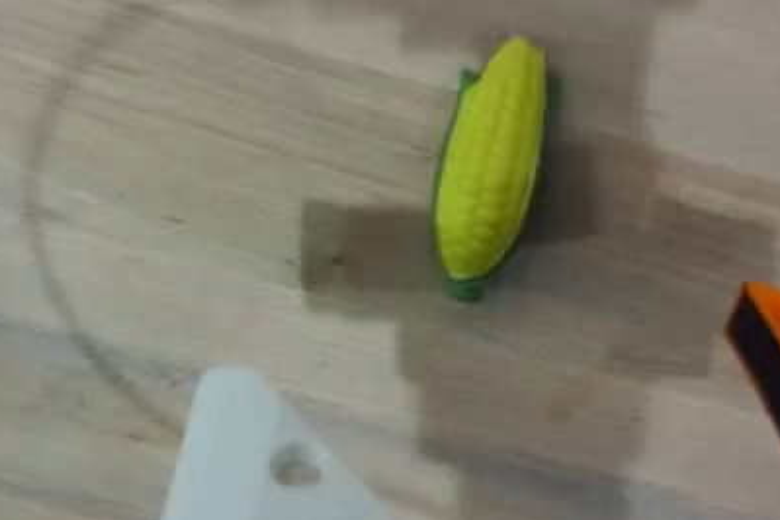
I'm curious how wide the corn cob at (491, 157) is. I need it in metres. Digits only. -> 0.034
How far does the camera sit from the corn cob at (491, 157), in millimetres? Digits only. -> 237
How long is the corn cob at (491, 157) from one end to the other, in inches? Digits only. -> 3.7
